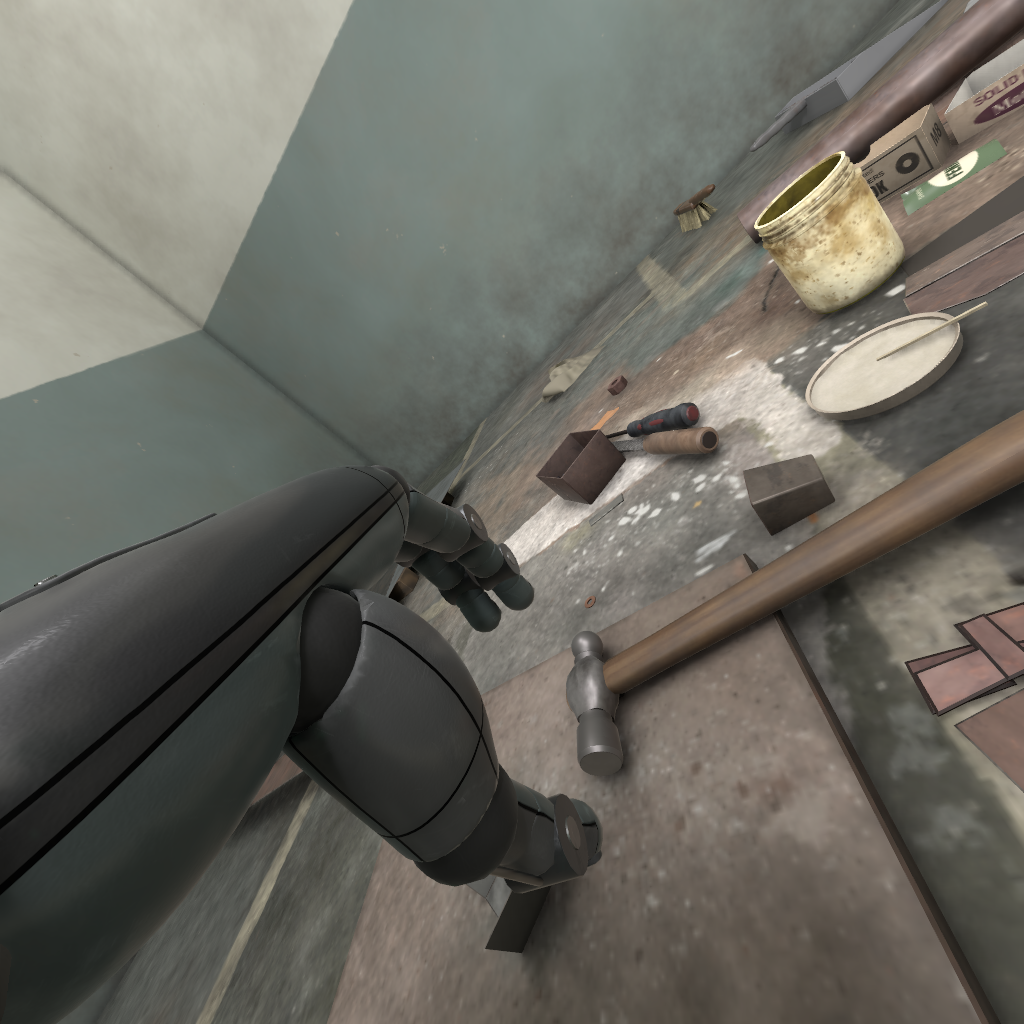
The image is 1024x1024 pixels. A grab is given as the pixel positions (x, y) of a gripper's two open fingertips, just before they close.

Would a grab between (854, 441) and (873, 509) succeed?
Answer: No

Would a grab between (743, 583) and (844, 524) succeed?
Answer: No

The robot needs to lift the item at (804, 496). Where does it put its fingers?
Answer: [[751, 524], [845, 466]]

